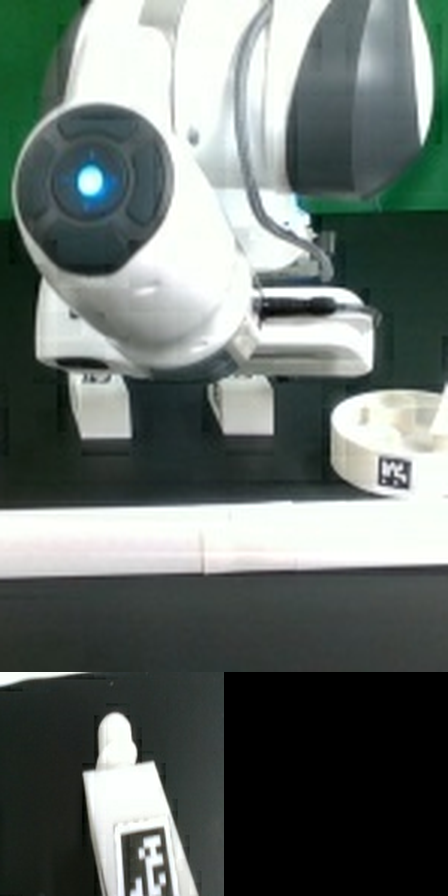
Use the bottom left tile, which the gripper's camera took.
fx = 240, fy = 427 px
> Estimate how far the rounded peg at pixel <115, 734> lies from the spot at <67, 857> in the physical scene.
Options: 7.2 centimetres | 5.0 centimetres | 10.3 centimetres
5.0 centimetres
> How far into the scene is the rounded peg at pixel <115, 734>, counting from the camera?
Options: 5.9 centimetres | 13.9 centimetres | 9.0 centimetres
13.9 centimetres
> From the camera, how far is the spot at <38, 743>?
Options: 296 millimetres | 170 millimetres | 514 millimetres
170 millimetres
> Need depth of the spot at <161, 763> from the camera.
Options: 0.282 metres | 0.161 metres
0.161 metres
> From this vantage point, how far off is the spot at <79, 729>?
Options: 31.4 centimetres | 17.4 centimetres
17.4 centimetres
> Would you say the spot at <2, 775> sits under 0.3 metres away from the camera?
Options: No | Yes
Yes
